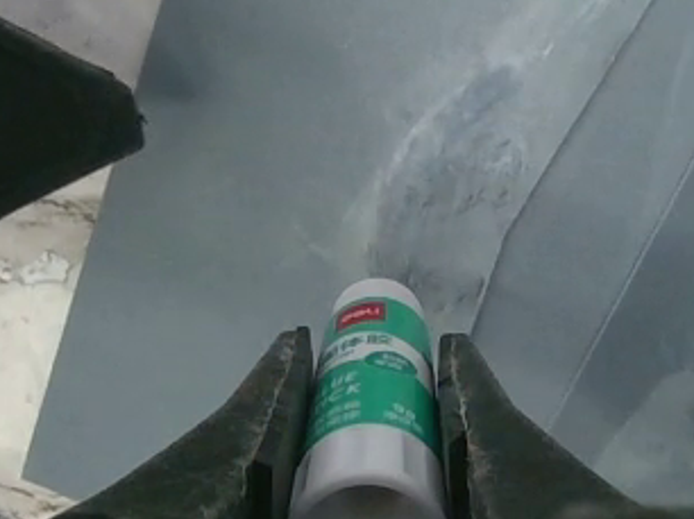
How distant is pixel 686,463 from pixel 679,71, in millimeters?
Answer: Just about 88 mm.
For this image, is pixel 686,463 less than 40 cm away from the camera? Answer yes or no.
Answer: Yes.
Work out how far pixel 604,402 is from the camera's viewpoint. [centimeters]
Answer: That's 19.4 cm.
